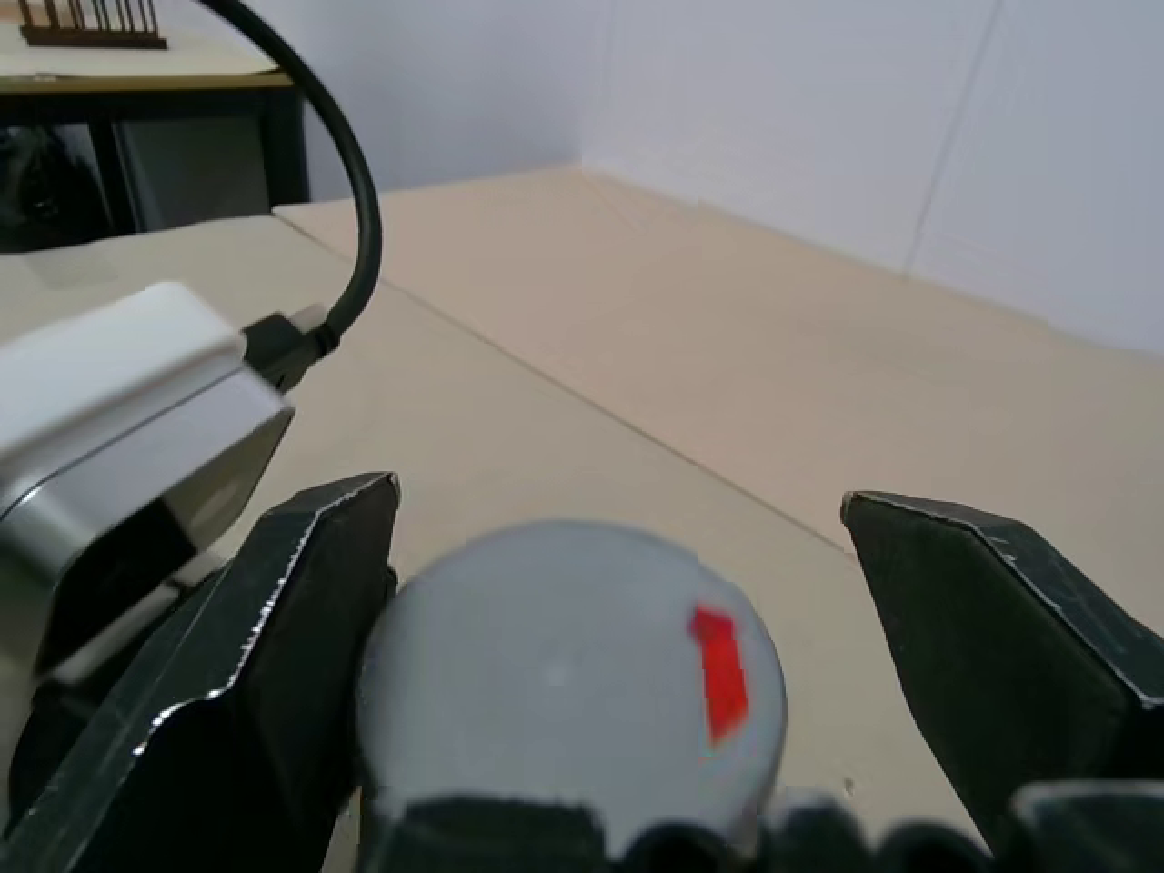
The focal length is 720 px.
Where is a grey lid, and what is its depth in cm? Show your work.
Location: (535, 664)
Edges: (366, 660), (785, 711)
Apparent span = sqrt((785 - 366)**2 + (711 - 660)**2) = 422 px
Physical span ~ 4.6 cm
Distance from the camera = focal length * physical span / apparent span = 720 * 4.6 / 422 = 7.8 cm
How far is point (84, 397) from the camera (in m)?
0.095
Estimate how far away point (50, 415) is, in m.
0.091
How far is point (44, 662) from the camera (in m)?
0.106
